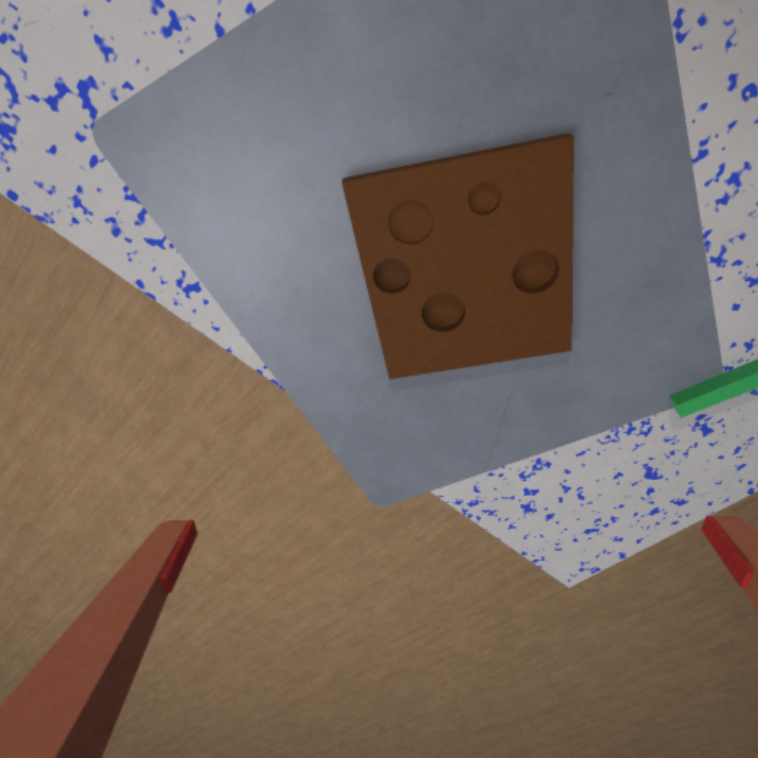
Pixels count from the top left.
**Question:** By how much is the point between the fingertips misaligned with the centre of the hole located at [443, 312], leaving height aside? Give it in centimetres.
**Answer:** 7 centimetres.

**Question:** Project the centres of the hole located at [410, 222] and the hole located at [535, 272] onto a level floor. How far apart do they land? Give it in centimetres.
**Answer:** 8 centimetres.

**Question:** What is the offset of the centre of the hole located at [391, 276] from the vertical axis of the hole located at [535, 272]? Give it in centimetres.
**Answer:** 9 centimetres.

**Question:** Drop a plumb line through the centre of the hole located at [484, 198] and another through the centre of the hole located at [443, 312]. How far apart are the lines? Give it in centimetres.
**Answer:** 7 centimetres.

